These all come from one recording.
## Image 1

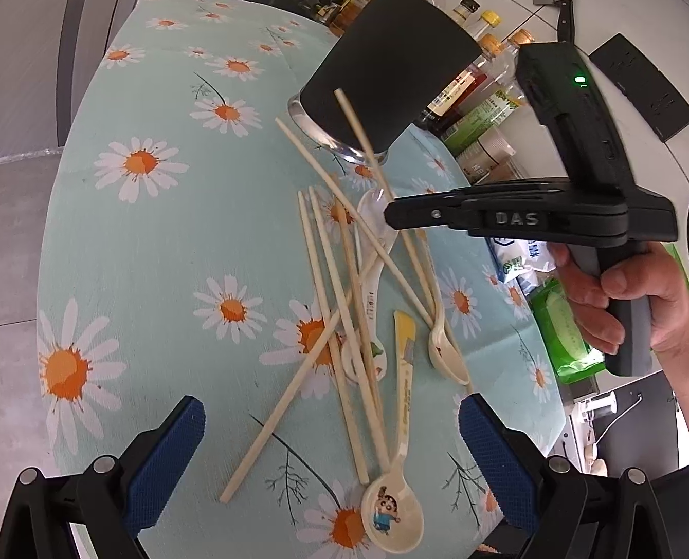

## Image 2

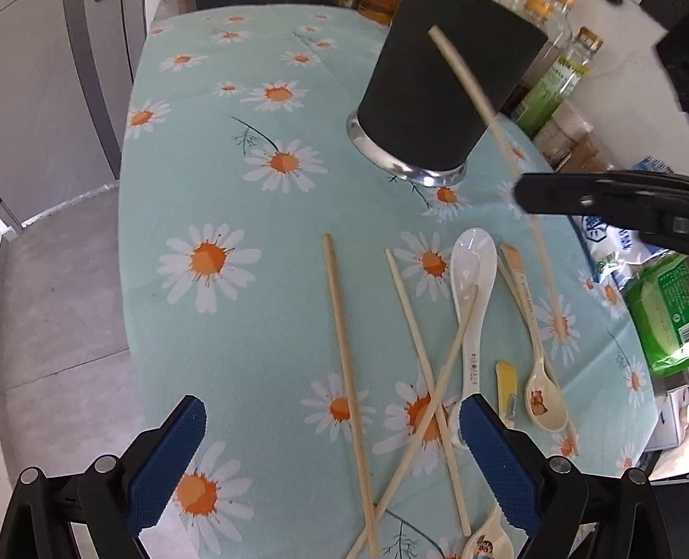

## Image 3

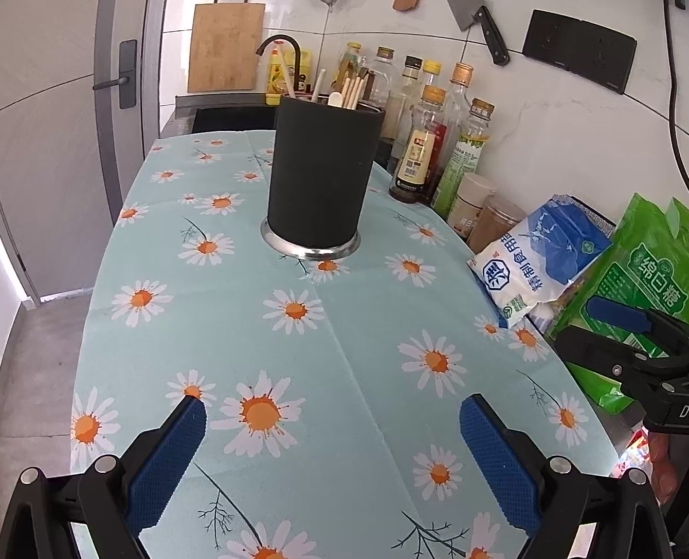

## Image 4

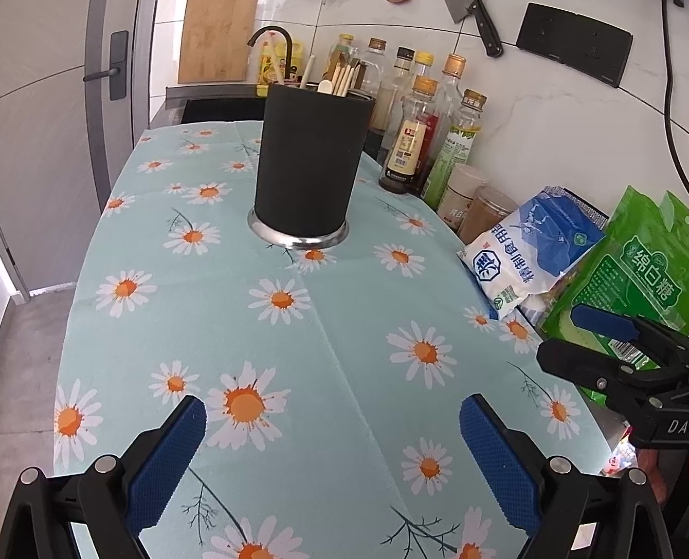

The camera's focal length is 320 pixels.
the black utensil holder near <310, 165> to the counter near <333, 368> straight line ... 0.184m
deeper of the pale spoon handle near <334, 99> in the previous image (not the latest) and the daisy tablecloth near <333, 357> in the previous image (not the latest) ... The pale spoon handle
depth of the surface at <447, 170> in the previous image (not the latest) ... 0.464m
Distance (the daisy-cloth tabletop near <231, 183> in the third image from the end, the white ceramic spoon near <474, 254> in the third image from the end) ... 0.175m
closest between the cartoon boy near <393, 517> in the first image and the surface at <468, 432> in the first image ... The surface at <468, 432> in the first image
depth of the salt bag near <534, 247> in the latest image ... 0.327m
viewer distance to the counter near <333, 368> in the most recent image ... 0.235m
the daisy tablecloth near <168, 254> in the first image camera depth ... 0.150m
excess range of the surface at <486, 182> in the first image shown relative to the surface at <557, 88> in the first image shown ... 0.307m
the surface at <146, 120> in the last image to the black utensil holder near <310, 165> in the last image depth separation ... 0.655m
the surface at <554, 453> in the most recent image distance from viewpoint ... 0.206m
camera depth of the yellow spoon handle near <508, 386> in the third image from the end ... 0.181m
